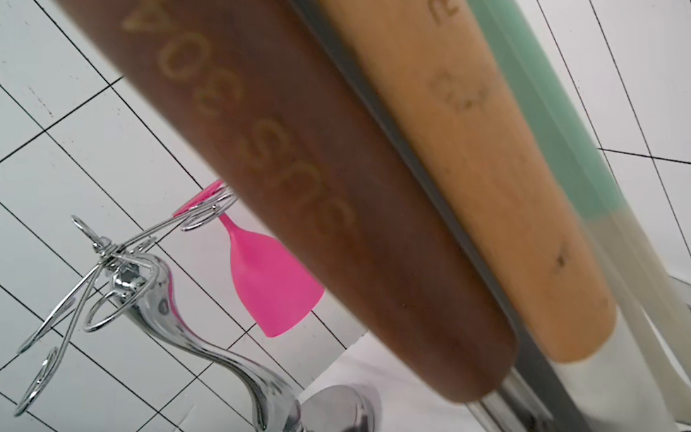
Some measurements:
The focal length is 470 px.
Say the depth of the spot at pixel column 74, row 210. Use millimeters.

Roughly 644 mm

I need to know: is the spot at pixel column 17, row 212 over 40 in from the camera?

No

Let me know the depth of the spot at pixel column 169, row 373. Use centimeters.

Roughly 71.8 cm

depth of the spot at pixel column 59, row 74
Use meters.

Roughly 0.605 m

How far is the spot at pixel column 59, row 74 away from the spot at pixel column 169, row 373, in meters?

Roughly 0.374 m

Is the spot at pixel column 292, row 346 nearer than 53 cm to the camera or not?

No

